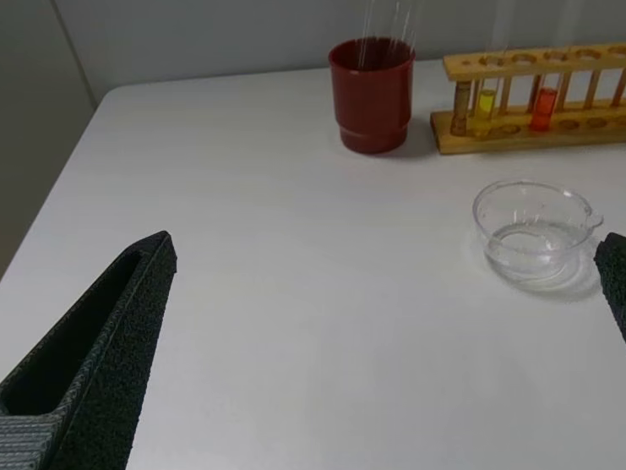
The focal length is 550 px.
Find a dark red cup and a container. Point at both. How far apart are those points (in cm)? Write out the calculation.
Dark red cup: pixel (372, 79), depth ≈ 48.5 cm
Container: pixel (537, 221), depth ≈ 45.4 cm
Difference across the image ≈ 18.7 cm
Depth difference = 48.5 − 45.4 = 3.1 cm
Distance = √(difference across the image² + depth difference²) = √(18.7² + 3.1²) = 19.0 cm
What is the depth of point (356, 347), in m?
0.377
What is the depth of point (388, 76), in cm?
48.5
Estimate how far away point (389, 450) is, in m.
0.321
